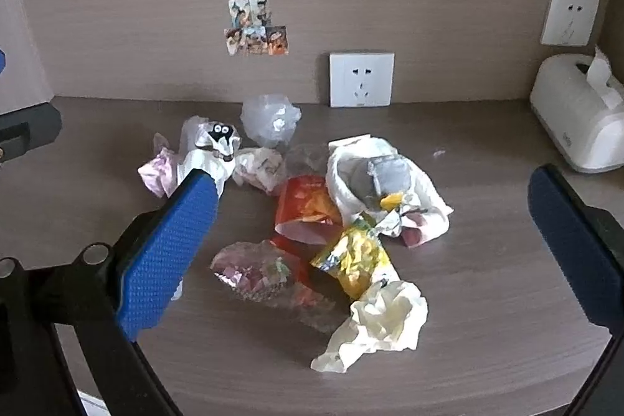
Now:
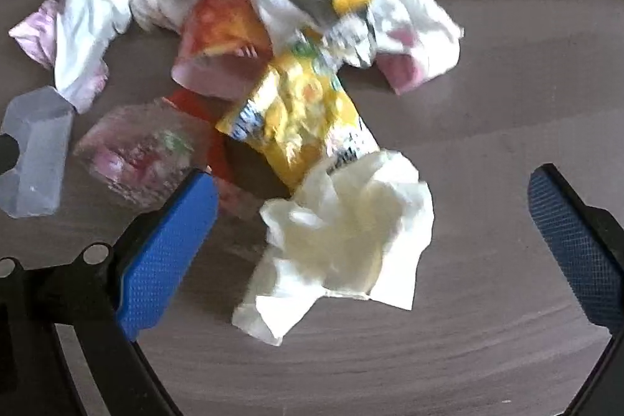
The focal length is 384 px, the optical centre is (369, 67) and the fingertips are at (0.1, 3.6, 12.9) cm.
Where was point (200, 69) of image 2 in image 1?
[292, 225]
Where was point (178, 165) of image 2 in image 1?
[280, 280]
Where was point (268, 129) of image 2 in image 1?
[341, 266]
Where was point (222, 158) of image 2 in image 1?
[306, 276]
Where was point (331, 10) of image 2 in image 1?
[378, 204]
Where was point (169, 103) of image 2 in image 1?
[272, 244]
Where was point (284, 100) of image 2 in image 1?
[350, 252]
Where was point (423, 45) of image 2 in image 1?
[427, 223]
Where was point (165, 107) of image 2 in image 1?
[270, 246]
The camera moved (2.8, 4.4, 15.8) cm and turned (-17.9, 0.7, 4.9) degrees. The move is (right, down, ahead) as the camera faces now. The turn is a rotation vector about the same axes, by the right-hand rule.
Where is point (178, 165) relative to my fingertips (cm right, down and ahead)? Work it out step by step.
Match in image 1: (280, 280)
Lens distortion: too large to triangulate
Depth by eye ≈ 17.6 cm
Right of the camera ≈ -9.9 cm
Down from the camera ≈ 5.1 cm
Offset = (right, down, depth) - fingertips = (-9.9, 5.1, 17.6) - (0.1, 3.6, 12.9) = (-10.0, 1.5, 4.7) cm
If I closed now, would that point be between the fingertips? no
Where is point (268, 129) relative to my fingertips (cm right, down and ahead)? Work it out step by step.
Match in image 1: (341, 266)
Lens distortion: large, but it has little effect on this depth
With the camera's turn undone = (341, 266) rotated by (17.9, -0.7, -4.9) degrees = (350, 133)
Shift in x = 350 - 268 = 82 px
Pixels from centre = 350 - 369 = -19 px
Depth = (focal length × move right - pixels from centre × move ahead) / shift = (384 × 2.8 - (-19) × 15.8) / 82 = (1075.2 - (-300.2)) / 82 = 1375.4 / 82 = 16.8 cm
Right of the camera ≈ -4.6 cm
Down from the camera ≈ 2.8 cm
Offset = (right, down, depth) - fingertips = (-4.6, 2.8, 16.8) - (0.1, 3.6, 12.9) = (-4.7, -0.8, 3.9) cm
If I closed now, would that point be between the fingertips? no
